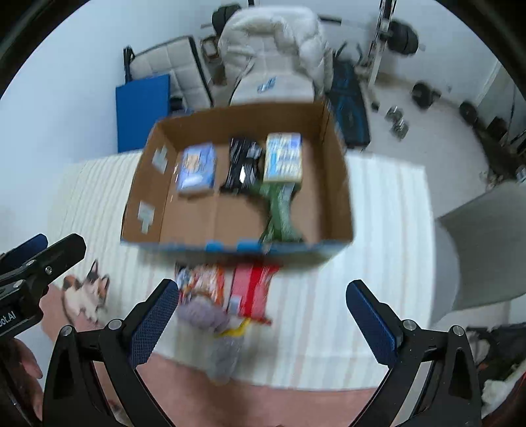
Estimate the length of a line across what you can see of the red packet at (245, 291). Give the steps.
Real size: about 5.5 cm
Edges: (231, 289), (267, 294)
Size in pixels = sqrt((267 - 231)^2 + (294 - 289)^2) = 36 px
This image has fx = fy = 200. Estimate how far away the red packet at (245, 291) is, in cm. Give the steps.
Depth = focal length * real size / size in pixels = 200 * 5.5 / 36 = 30.6 cm
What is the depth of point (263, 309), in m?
0.286
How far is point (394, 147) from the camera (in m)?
1.100
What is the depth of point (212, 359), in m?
0.274
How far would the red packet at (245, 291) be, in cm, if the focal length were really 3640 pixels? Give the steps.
Depth = focal length * real size / size in pixels = 3640 * 5.5 / 36 = 556.1 cm
